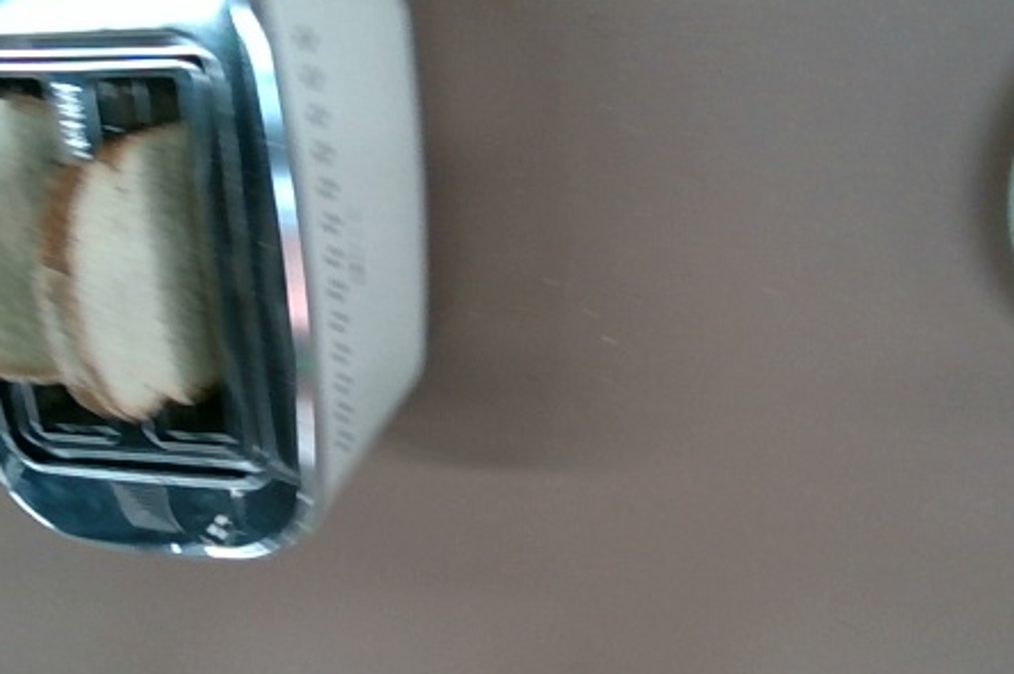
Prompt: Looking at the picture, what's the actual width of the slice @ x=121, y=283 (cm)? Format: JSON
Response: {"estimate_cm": 6.3}

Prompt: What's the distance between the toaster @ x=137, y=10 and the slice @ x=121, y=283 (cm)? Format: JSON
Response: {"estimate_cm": 8.9}

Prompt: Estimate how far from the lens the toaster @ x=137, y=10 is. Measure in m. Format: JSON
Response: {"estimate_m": 0.285}

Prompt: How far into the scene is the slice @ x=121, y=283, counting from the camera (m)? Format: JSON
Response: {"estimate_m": 0.301}

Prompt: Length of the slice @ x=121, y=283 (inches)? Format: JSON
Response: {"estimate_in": 3.6}

